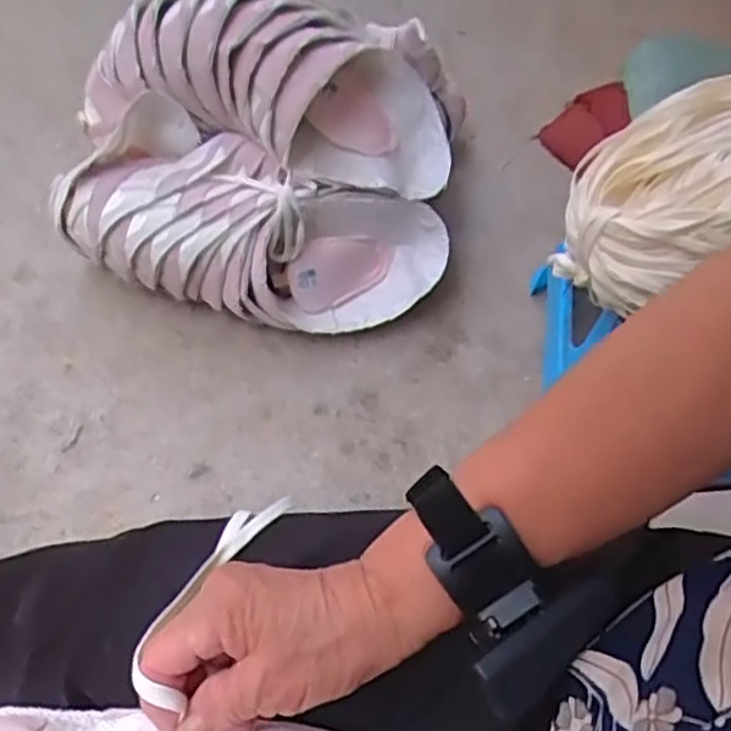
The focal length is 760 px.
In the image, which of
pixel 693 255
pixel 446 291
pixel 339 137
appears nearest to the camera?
pixel 693 255

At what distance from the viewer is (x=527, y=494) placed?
0.992ft

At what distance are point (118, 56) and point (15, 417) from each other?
413mm

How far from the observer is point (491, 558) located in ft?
0.988

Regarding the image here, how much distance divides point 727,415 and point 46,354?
0.762 metres

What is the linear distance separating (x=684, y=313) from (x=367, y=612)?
16.9cm

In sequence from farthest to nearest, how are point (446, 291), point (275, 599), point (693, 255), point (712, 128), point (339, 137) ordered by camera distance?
point (446, 291)
point (339, 137)
point (712, 128)
point (693, 255)
point (275, 599)

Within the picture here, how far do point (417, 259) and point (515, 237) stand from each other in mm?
225

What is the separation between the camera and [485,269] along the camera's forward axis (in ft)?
3.392

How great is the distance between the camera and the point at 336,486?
2.535 feet

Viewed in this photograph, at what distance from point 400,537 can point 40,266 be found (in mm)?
781

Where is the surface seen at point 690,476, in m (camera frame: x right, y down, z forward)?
(0.130, 0.044, 0.303)

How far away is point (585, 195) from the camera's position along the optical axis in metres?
0.628

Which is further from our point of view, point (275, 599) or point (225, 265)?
point (225, 265)

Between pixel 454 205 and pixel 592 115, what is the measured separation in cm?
31.0

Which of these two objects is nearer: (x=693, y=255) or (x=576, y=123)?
(x=693, y=255)

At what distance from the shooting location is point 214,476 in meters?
0.787

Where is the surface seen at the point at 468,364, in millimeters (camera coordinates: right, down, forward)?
(123, -1, 917)

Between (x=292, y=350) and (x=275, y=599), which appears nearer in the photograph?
(x=275, y=599)

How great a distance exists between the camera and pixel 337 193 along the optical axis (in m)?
0.839

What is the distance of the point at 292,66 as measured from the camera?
0.788 meters

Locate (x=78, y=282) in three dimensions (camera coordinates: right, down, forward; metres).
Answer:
(-0.350, -0.101, 0.938)

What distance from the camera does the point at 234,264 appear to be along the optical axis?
0.815 m
